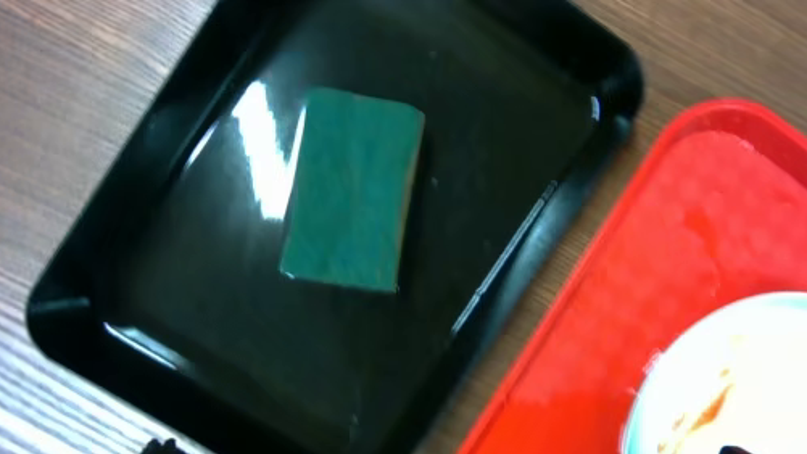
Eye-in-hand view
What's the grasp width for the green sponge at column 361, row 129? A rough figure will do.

Looks like 5 centimetres.

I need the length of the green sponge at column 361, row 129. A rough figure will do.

I'd say 9 centimetres.

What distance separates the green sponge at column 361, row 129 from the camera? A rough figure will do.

About 25 centimetres.

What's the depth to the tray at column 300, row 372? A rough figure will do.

About 28 centimetres.

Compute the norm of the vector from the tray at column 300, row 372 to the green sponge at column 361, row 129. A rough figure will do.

13 centimetres or so.

